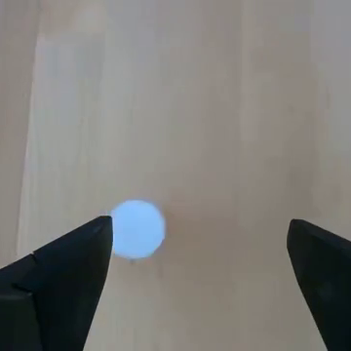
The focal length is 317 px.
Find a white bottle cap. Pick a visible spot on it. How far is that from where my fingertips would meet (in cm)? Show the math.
Where the fingertips would meet: at (201, 234), depth ≈ 11.0 cm
White bottle cap: at (138, 229), depth ≈ 13.8 cm
Forward = object depth - fingertip depth = 13.8 - 11.0 = 2.8 cm
Right of the fingertips ≈ -2.5 cm
Down from the fingertips ≈ 0.3 cm
Distance = √(forward² + right² + down²) = √(2.8² + (-2.5)² + 0.3²) = 3.8 cm
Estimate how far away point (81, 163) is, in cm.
20.7
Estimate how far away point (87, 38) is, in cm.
21.7
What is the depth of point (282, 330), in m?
0.191
